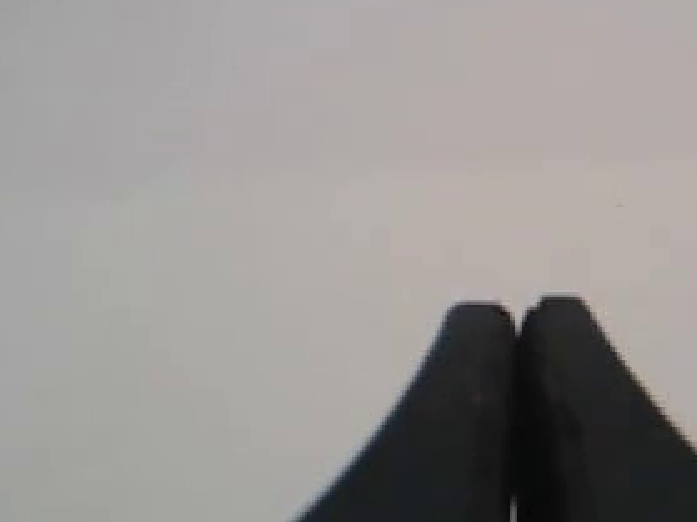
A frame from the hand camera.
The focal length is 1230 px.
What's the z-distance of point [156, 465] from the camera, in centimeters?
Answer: About 37.9 cm from the camera.
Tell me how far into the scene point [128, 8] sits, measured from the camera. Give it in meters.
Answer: Roughly 0.631 m from the viewpoint.
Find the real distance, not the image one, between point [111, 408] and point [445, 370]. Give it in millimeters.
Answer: Approximately 312 mm.
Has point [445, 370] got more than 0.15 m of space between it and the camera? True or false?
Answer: False
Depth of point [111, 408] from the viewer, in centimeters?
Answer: It's about 40.0 cm away.
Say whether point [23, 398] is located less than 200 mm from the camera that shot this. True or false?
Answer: False
